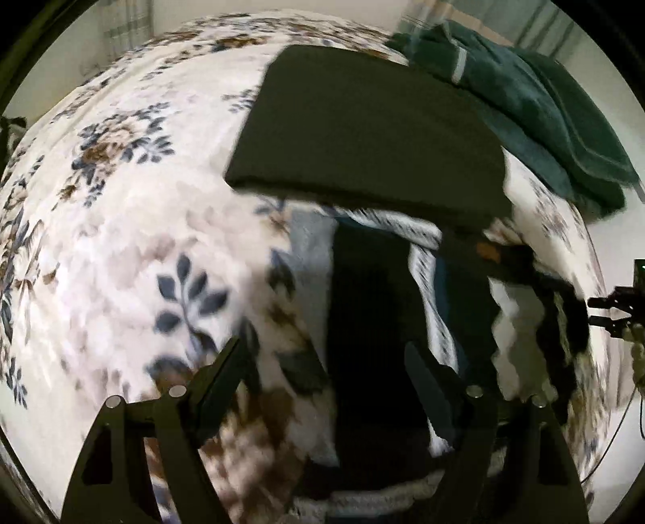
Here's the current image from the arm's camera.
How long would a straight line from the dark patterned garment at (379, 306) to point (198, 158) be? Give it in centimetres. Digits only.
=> 25.3
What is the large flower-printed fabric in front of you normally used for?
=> Covering a bed
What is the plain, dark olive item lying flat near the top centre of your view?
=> A neatly folded piece of cloth
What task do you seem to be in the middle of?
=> You seem to be folding clothes on a bed.
